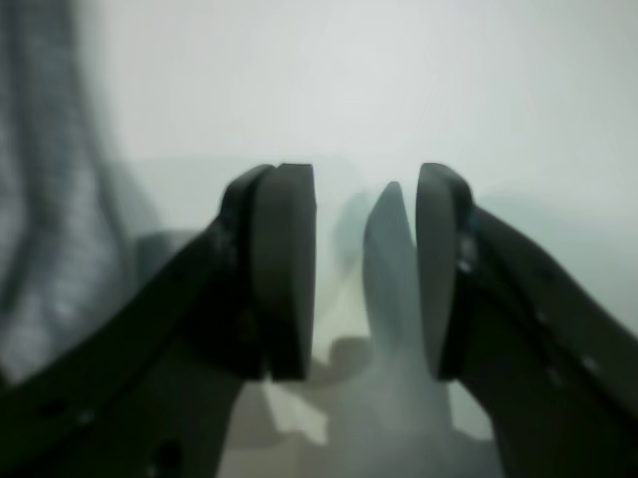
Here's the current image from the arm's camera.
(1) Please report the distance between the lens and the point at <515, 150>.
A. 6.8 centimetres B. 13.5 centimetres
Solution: B. 13.5 centimetres
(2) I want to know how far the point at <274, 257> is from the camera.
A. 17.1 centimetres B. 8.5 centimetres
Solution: B. 8.5 centimetres
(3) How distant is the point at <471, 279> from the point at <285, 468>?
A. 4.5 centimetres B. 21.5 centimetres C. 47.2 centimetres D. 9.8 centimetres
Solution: D. 9.8 centimetres
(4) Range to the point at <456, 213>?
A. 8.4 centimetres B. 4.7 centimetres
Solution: A. 8.4 centimetres
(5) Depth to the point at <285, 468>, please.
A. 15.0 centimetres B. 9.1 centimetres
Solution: A. 15.0 centimetres
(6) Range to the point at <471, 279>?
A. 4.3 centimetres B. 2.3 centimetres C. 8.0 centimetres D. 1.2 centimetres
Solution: C. 8.0 centimetres
